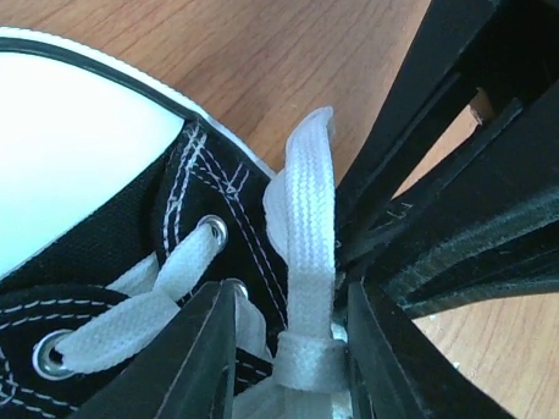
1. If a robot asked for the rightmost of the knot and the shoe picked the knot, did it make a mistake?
no
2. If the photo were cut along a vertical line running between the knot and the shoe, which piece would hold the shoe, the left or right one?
left
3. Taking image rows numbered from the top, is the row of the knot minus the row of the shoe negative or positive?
positive
